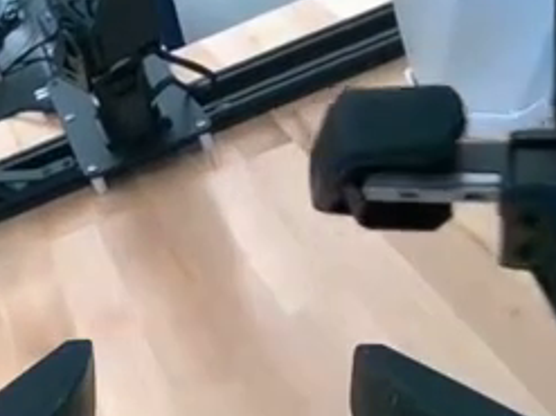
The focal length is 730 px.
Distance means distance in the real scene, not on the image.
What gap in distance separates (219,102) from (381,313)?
0.301 metres

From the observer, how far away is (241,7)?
112.22 inches

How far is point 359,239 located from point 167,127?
0.223 metres

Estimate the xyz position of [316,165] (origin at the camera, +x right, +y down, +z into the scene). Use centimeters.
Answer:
(1.2, -1.4, 25.6)

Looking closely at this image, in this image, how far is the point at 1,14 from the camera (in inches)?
111.60

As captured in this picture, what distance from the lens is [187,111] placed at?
68.1cm

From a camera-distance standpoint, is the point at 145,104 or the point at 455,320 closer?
the point at 455,320

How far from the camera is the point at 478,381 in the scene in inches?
17.43

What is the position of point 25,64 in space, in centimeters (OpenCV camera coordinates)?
(-91.4, -52.4, 257.0)

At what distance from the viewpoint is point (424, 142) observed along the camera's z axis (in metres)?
0.232

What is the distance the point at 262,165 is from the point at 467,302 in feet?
0.745

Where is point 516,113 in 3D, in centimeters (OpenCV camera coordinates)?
(18.0, -7.2, 60.3)

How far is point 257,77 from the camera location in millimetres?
735

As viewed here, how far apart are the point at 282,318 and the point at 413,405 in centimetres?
41.9

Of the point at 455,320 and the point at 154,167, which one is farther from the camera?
the point at 154,167

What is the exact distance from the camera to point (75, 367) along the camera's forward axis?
89 millimetres

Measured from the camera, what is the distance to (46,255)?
1.959 ft

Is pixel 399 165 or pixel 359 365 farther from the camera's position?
pixel 399 165

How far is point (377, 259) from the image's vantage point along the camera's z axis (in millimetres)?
533

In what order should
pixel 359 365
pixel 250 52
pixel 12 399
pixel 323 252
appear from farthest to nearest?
1. pixel 250 52
2. pixel 323 252
3. pixel 359 365
4. pixel 12 399

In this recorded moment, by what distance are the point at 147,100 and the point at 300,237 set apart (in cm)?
20.1

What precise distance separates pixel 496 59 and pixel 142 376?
341 millimetres

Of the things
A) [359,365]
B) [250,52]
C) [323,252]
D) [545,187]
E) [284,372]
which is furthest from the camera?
[250,52]
